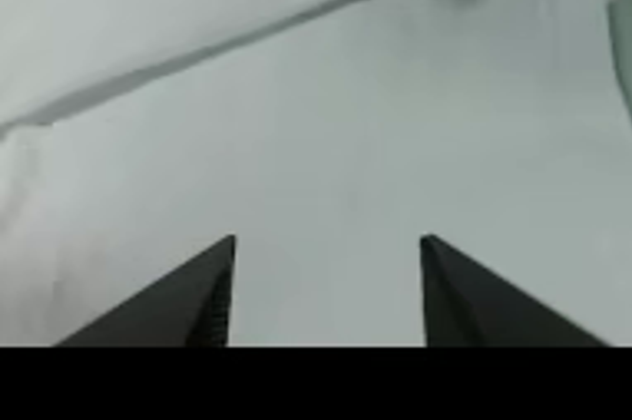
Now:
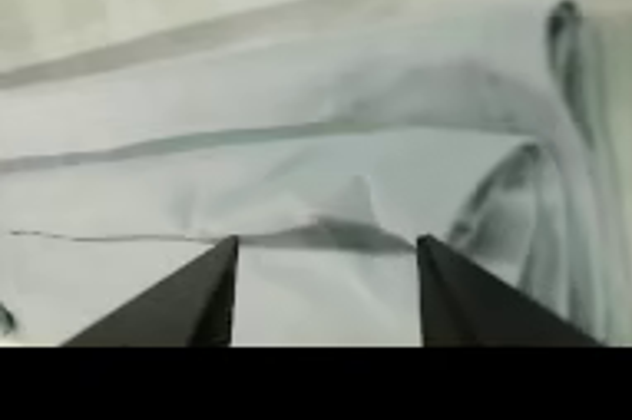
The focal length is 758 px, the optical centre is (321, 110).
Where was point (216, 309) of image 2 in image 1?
on the gripper
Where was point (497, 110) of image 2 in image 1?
out of view
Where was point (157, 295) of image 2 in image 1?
on the gripper
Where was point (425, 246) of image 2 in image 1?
on the gripper
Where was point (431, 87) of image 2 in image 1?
out of view
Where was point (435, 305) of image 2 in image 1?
on the gripper
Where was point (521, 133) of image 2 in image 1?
out of view
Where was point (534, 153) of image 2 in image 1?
out of view
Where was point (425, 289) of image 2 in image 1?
on the gripper
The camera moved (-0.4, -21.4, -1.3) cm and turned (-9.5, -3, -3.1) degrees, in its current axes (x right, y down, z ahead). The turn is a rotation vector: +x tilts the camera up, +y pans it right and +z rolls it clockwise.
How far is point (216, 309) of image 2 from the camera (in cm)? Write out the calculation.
Match in image 1: it moves with the camera, so can't triangulate
Estimated depth ≈ 16.6 cm
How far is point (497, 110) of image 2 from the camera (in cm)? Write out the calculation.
Match in image 1: out of view, so can't triangulate
Estimated depth ≈ 20.6 cm
